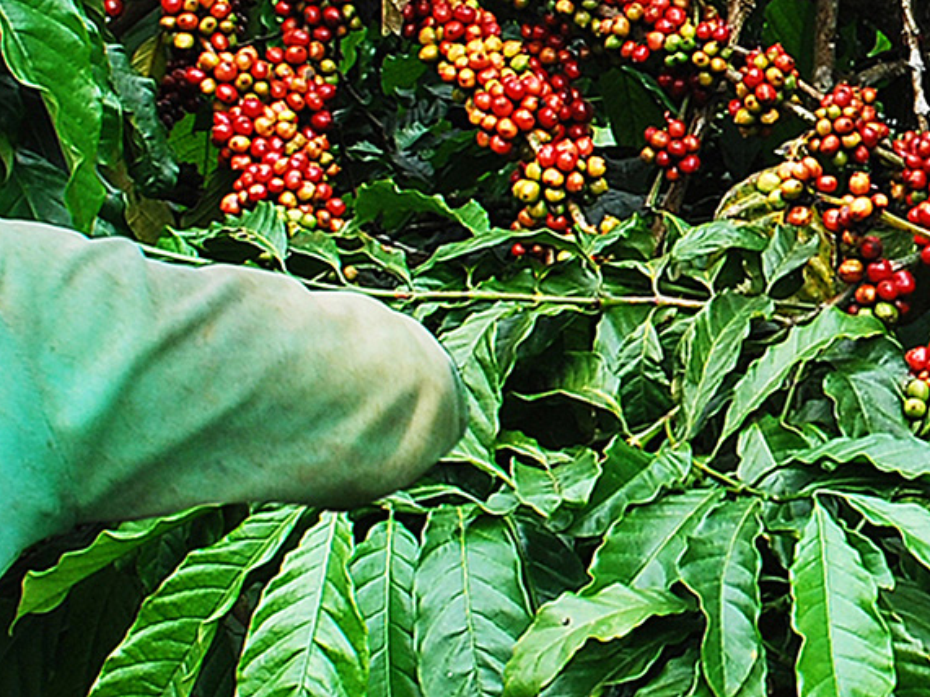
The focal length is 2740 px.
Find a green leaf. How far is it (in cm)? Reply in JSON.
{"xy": [41, 20], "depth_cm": 167.3}
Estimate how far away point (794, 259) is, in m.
1.740
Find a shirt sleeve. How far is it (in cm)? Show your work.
Position in the image: (219, 381)
Endpoints: (13, 328), (460, 437)
Apparent span = √((460 - 13)² + (437 - 328)²) = 460 px
Real span ≈ 22.8 cm
Depth = focal length × real span / apparent span = 2740 × 22.8 / 460 = 135.8 cm
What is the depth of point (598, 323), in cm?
176.6
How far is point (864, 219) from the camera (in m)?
1.752
